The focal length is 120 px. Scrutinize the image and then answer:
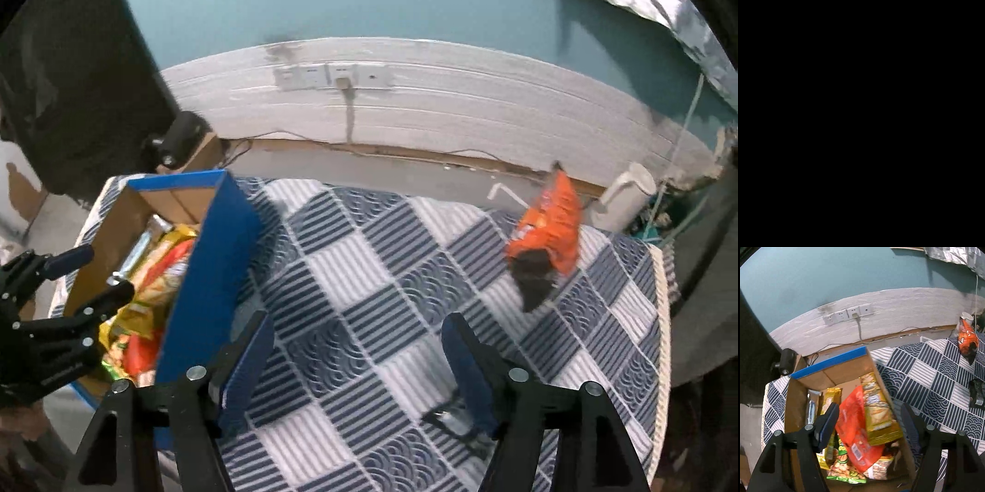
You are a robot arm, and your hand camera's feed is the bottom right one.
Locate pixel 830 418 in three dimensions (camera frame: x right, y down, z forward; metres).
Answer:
(-0.027, 0.041, 0.089)

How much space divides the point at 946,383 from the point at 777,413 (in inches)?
23.50

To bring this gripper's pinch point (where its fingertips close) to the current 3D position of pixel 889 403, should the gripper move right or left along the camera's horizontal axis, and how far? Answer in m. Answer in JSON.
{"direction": "right", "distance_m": 0.036}

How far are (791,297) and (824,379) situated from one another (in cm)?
64.4

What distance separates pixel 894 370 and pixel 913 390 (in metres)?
0.080

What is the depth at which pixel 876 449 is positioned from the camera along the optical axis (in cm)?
15.4

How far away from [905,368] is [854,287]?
1.923 ft

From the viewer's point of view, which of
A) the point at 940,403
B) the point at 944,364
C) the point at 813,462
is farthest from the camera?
the point at 944,364

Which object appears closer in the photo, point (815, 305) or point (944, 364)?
point (944, 364)

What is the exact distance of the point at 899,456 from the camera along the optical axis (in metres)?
0.193

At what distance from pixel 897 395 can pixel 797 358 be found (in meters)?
0.924

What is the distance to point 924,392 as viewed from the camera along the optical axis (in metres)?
0.267

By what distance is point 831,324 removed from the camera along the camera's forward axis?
77.0cm

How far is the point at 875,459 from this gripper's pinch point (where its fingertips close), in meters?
0.115

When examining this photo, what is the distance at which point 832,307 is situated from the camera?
2.178ft

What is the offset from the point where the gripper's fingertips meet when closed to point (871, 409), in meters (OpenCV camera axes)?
(0.007, 0.022, 0.044)

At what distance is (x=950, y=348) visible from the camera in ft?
1.049

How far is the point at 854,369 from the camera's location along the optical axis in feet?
1.016

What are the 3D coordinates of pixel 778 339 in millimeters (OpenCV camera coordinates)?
(-708, -259, 764)

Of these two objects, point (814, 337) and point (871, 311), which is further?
point (814, 337)

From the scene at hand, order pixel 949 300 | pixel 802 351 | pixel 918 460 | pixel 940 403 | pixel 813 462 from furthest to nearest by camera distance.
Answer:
pixel 802 351 > pixel 949 300 > pixel 940 403 > pixel 918 460 > pixel 813 462

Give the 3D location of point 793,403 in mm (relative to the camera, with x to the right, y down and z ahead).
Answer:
(-177, 84, 246)

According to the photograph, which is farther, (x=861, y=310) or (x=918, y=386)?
(x=861, y=310)

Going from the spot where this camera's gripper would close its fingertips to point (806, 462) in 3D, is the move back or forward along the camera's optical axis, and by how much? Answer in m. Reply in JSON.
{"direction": "back", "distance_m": 0.087}

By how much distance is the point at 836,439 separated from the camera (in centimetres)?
22.9

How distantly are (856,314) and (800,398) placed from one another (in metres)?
0.656

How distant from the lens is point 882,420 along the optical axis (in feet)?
0.475
